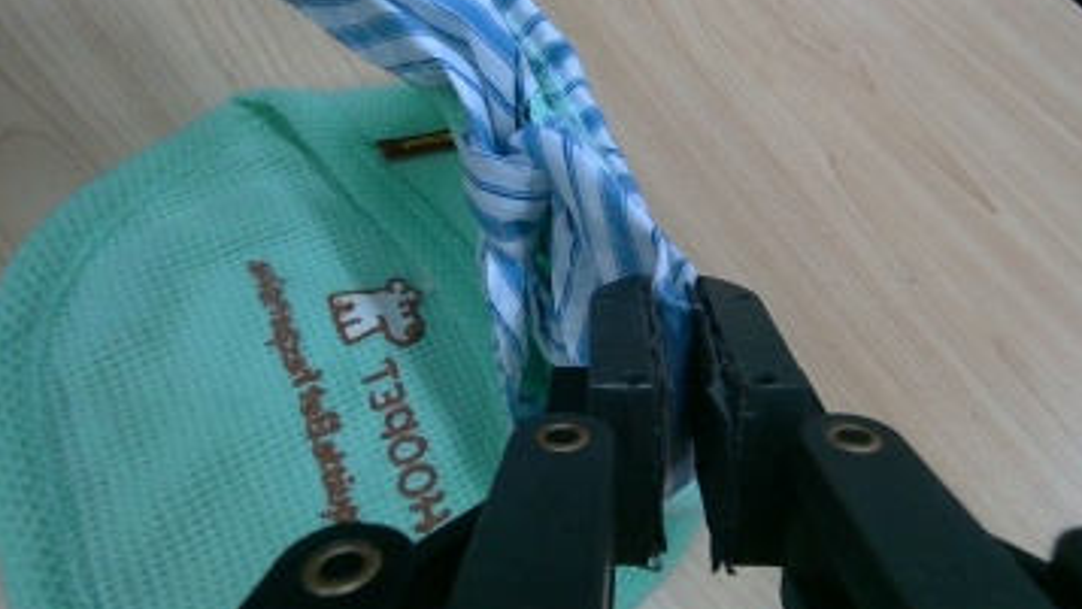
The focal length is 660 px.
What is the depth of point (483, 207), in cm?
10.1
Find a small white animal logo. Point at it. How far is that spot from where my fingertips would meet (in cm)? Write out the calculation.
Where the fingertips would meet: at (666, 328), depth ≈ 11.2 cm
Small white animal logo: at (371, 313), depth ≈ 18.1 cm
Ahead = object depth − fingertip depth = 18.1 − 11.2 = 6.9 cm
Right of the fingertips ≈ -7.6 cm
Down from the fingertips ≈ 0.0 cm
Distance = √(ahead² + right² + down²) = √(6.9² + (-7.6)² + 0.0²) = 10.3 cm
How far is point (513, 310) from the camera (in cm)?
10.6
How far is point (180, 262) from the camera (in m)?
0.176
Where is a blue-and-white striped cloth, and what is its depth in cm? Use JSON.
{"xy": [425, 10], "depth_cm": 10.5}
